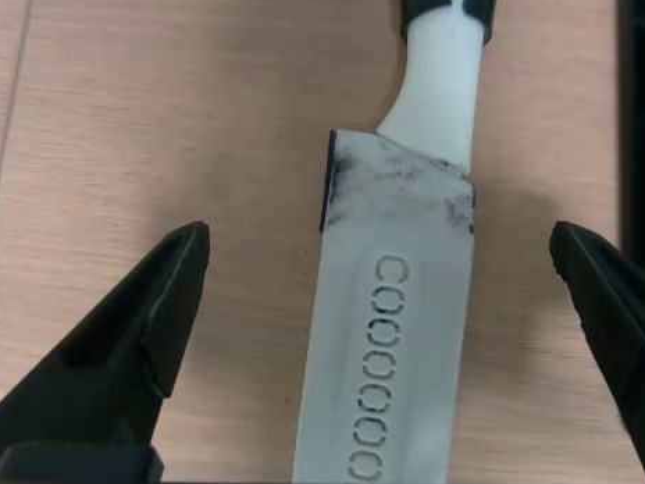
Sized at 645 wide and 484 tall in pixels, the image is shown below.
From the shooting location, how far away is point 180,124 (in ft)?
0.494

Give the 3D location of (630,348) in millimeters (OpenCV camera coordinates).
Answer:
(63, 22, 88)

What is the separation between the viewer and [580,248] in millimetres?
107

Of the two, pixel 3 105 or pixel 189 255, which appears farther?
pixel 3 105

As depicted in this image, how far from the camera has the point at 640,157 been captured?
13.8 centimetres

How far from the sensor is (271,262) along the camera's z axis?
0.465 ft

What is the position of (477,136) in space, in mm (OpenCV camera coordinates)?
(50, -34, 143)

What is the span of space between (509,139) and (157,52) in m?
0.121

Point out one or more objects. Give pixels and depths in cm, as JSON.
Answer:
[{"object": "knife", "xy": [394, 355], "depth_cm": 12.1}]

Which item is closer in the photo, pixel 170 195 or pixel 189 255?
pixel 189 255

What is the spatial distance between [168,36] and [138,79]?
0.018 meters

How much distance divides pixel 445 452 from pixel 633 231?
0.089 m

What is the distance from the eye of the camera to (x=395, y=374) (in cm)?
12.1

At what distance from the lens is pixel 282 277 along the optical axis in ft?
0.462

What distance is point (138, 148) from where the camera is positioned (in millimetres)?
150

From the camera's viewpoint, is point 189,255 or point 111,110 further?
point 111,110

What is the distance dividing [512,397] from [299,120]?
4.29 inches

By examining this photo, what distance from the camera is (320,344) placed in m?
0.125
